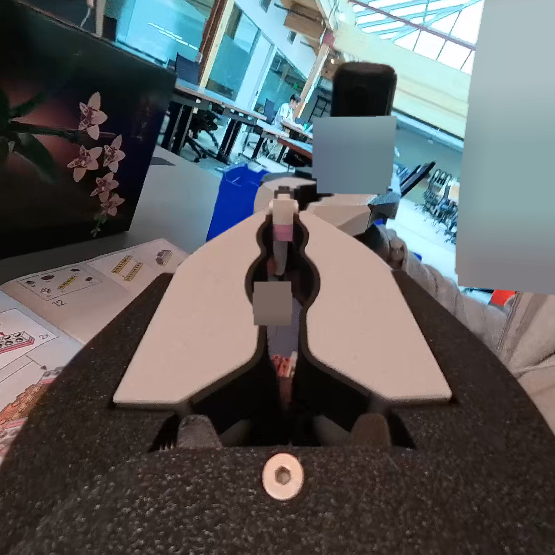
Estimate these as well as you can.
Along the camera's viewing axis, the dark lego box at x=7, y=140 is 0.23 meters out.
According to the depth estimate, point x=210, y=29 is 3.97 meters from the camera.
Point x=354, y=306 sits 0.08 meters from the camera.
